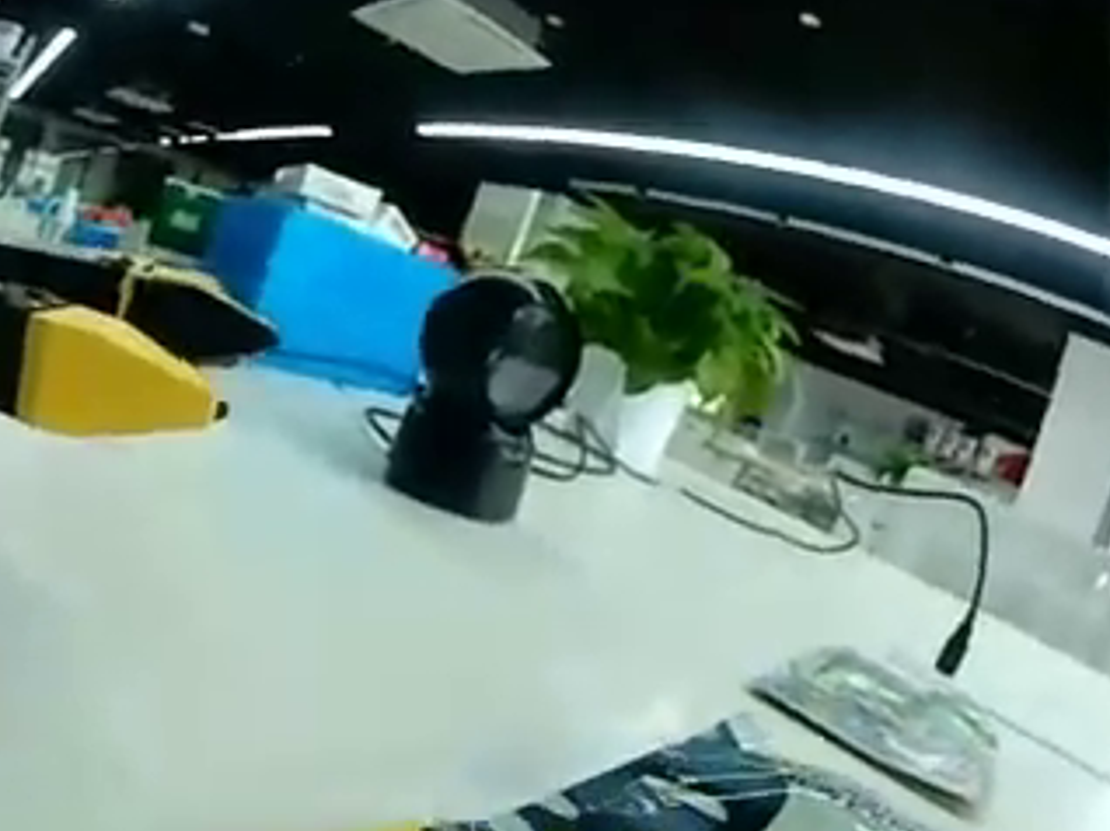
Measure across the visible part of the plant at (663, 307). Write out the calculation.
True span ≈ 33.4 cm
Opposite edges: (573, 217), (763, 407)
Apparent span = √((763 − 573)² + (407 − 217)²) = 269 px
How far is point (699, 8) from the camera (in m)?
2.843
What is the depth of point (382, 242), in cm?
68.2
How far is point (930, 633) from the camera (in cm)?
54.1
